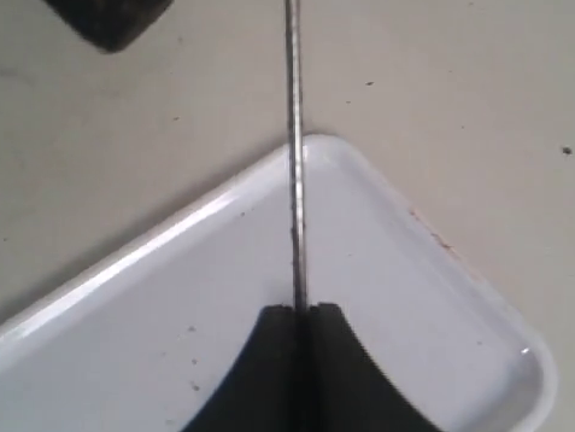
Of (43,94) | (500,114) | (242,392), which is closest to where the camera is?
(242,392)

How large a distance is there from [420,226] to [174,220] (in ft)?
0.45

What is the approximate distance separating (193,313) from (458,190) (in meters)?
0.16

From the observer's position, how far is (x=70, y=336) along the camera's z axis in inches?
12.58

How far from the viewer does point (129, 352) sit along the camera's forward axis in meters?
0.31

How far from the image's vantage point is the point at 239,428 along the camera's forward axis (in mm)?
77

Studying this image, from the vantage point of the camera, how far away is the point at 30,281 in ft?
1.12

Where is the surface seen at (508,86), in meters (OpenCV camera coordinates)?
(0.136, -0.080, 0.364)

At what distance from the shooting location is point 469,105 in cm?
36.1

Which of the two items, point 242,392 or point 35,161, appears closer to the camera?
point 242,392

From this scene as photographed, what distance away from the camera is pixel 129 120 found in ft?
1.29

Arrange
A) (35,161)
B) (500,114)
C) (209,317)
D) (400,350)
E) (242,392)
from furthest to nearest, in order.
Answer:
1. (35,161)
2. (500,114)
3. (209,317)
4. (400,350)
5. (242,392)

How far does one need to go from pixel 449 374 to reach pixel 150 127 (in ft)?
0.78

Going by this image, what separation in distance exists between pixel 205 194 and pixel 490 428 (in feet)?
0.62

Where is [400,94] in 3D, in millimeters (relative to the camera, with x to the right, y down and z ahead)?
(72, -77, 373)

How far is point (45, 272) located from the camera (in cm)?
34.4

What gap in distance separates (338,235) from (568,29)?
0.686 ft

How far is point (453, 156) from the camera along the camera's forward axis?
344 millimetres

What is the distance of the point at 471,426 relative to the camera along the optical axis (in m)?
0.27

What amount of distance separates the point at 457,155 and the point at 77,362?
0.24m

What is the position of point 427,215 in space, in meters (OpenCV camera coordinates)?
(0.077, 0.000, 0.328)

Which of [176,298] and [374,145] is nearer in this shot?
[176,298]

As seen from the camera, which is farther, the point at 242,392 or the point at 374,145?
the point at 374,145
